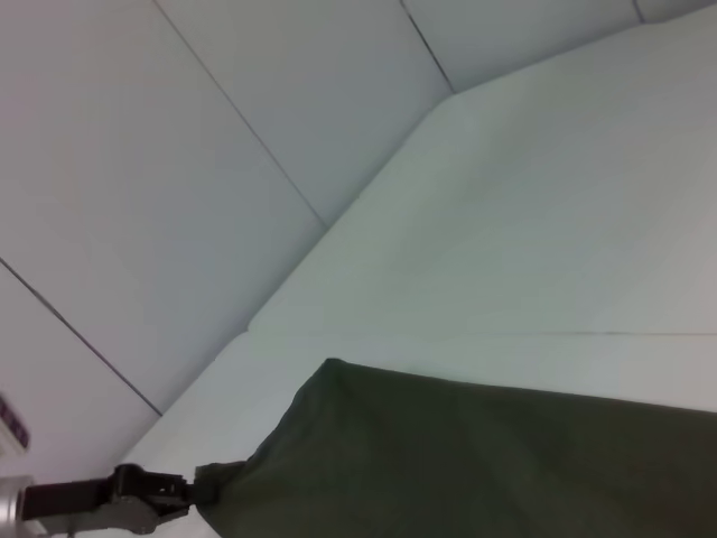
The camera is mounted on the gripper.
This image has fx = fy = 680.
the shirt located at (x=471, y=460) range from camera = 49.9 centimeters
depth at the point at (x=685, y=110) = 71.4 centimeters
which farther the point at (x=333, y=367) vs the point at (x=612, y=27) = the point at (x=612, y=27)
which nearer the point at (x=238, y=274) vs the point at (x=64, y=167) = the point at (x=64, y=167)
